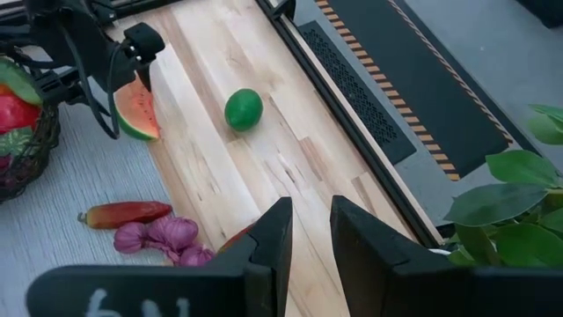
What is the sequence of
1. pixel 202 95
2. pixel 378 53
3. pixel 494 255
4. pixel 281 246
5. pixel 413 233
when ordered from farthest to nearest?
pixel 378 53 → pixel 202 95 → pixel 413 233 → pixel 494 255 → pixel 281 246

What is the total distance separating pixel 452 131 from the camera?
158.2cm

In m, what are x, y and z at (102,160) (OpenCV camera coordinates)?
(-0.324, 0.001, 0.502)

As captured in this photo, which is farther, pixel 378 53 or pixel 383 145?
pixel 378 53

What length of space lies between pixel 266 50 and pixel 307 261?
0.448 meters

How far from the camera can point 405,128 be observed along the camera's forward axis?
1.556 metres

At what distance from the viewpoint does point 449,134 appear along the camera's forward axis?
1.572 metres

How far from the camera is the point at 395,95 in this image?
5.338 feet

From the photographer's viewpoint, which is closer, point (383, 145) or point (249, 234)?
point (249, 234)

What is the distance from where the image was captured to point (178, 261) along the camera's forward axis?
0.409 metres

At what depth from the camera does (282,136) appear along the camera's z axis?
0.561 meters

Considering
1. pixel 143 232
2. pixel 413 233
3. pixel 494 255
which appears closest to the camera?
pixel 494 255

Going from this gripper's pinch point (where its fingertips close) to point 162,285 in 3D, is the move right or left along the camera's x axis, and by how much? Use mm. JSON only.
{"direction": "left", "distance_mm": 26}

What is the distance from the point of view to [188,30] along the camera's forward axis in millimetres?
628

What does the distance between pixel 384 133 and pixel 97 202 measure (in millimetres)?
783

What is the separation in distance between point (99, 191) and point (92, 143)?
0.093 meters

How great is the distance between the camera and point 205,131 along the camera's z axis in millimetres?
545

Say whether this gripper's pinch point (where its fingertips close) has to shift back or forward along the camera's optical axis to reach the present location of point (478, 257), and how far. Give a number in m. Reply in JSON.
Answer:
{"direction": "forward", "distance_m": 0.053}

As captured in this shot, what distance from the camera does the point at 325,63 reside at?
0.980m

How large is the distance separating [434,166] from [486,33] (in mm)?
1175

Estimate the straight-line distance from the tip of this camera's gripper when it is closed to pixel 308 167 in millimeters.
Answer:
435

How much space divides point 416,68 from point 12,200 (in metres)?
1.884

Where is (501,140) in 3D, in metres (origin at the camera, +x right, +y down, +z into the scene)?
(1.237, -0.112, 1.600)

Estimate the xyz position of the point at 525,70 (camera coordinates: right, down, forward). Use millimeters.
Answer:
(1573, -582, 1833)

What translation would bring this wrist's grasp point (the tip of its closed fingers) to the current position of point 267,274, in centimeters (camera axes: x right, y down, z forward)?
(-1.4, 0.6, -4.9)

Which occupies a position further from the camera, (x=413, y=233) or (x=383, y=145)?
(x=383, y=145)

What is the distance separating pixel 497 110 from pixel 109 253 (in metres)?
2.029
